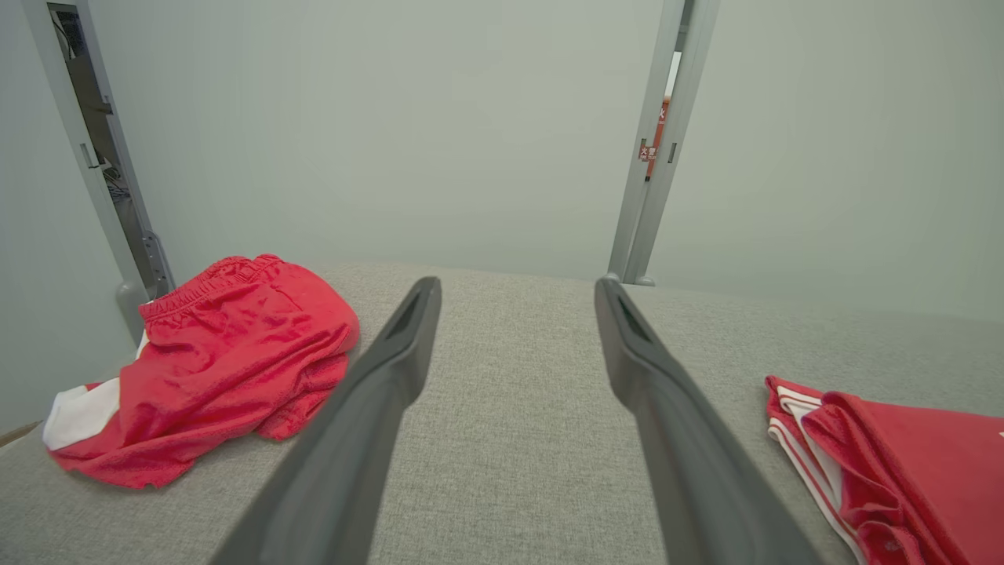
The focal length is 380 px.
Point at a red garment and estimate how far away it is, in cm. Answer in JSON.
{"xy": [235, 373], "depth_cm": 23.0}
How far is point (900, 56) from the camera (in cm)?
56.6
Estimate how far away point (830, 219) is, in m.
0.689
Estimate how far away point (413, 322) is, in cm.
8.7
